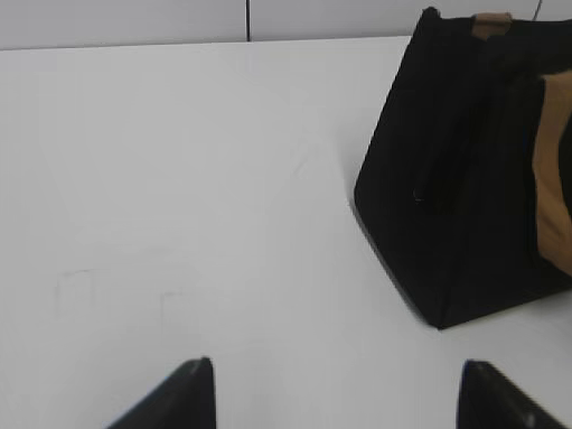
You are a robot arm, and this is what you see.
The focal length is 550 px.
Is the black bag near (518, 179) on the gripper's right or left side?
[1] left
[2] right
2
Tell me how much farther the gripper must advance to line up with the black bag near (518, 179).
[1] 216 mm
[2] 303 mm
1
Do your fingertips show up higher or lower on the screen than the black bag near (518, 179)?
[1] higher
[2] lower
2
